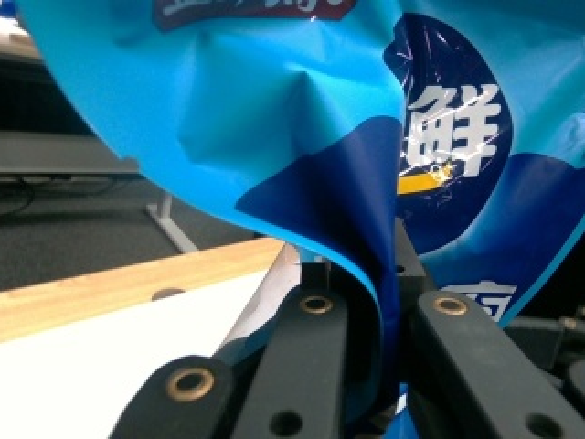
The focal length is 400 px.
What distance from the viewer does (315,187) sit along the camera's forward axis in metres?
0.078

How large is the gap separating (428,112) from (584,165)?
49 millimetres

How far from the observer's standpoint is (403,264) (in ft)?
0.273

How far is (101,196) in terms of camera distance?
6.319 feet

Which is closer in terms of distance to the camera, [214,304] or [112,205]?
[214,304]

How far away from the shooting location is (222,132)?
0.240 ft

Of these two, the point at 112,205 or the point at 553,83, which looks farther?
the point at 112,205

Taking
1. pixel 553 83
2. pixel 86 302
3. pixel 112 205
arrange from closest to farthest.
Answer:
pixel 553 83 < pixel 86 302 < pixel 112 205

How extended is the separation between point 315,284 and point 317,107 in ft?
0.122

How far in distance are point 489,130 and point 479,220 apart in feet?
0.098

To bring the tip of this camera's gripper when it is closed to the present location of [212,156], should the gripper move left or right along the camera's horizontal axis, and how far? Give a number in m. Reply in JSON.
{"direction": "left", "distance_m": 0.032}

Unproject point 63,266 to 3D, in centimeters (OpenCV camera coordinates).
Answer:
(-79.4, 16.2, 143.0)

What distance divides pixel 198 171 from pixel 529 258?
0.112 metres

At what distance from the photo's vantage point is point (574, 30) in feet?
0.325

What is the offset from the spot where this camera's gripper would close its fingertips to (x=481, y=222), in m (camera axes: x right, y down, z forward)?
(0.045, -0.007, 0.015)

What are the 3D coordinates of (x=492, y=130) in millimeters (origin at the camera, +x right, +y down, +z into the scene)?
(60, -26, 114)

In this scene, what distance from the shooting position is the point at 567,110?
0.354 feet

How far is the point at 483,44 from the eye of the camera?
0.103 m

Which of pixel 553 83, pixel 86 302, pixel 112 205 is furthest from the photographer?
pixel 112 205

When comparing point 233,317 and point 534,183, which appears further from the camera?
point 233,317

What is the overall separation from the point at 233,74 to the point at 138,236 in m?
1.768

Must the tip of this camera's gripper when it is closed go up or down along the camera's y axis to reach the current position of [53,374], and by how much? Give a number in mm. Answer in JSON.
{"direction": "down", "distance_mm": 124}

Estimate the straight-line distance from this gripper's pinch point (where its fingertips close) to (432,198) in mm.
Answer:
33

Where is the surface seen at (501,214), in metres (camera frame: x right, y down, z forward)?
(0.068, -0.001, 0.125)

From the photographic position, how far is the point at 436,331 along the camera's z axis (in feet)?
0.213

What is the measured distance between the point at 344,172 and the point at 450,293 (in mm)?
32

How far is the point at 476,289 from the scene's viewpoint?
0.137 metres
